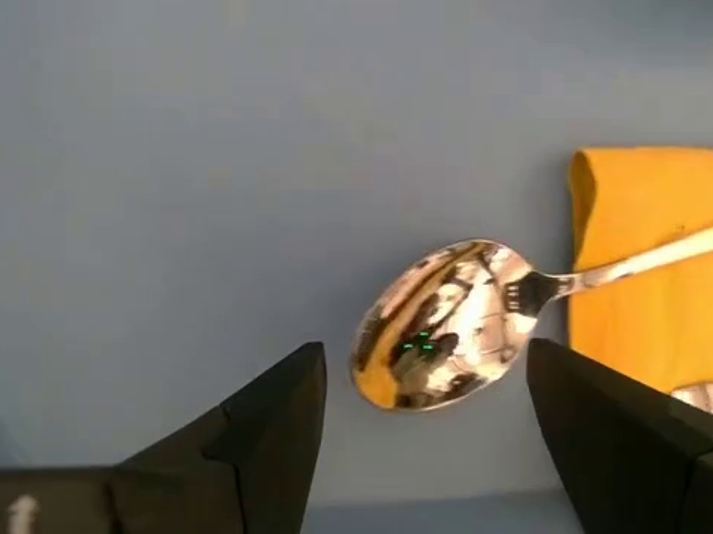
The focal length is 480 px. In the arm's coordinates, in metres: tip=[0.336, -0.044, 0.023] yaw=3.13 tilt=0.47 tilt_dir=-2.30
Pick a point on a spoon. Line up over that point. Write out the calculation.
Spoon: at (449, 324)
Going straight down, the gripper lands at: (401, 347)
Gap right in the image ≈ 0.013 m
Gap up in the image ≈ 0.005 m
Image right, in the arm's axes = (cos(yaw), sin(yaw)) = (cos(3.13), sin(3.13)) = (-1.000, 0.012)
Image up, in the arm's axes = (-sin(yaw), cos(yaw)) = (-0.012, -1.000)
Move = gap right × image right + gap up × image up = 0.013 × (-1.000, 0.012) + 0.005 × (-0.012, -1.000) = (-0.013, -0.005) m
New position = tip + move = (0.336, -0.044) + (-0.013, -0.005) = (0.323, -0.049) m
Length of the move = √((-0.013)² + (-0.005)²) = 0.014 m
Lined up before moving (within 0.02 m)? 0.014 < 0.02, so yes
